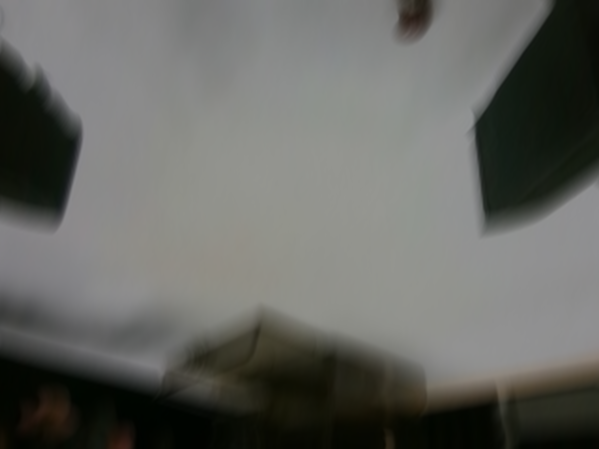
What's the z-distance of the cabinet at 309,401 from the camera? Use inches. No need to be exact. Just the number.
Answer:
15
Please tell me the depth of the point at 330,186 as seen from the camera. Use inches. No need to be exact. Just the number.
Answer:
8
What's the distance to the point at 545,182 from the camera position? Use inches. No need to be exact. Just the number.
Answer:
3
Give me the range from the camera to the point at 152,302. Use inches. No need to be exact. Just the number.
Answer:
14
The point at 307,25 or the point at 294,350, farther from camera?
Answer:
point at 294,350
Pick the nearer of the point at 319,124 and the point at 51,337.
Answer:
point at 319,124
